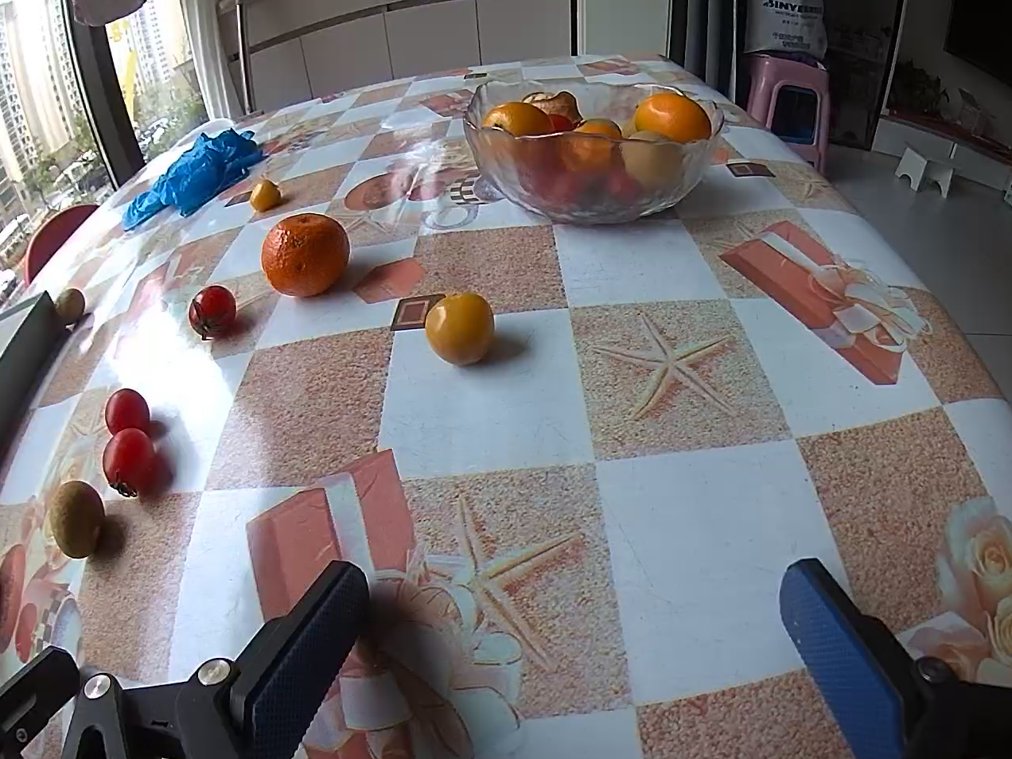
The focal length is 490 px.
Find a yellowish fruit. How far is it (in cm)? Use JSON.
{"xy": [457, 324], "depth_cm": 14.3}
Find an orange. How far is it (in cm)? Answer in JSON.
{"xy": [307, 249], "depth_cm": 16.4}
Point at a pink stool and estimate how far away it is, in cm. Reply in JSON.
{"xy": [772, 72], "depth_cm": 114.7}
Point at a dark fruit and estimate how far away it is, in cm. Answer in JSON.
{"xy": [210, 313], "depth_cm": 16.0}
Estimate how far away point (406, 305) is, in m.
0.177
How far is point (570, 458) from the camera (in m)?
0.136
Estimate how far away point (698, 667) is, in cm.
10.0
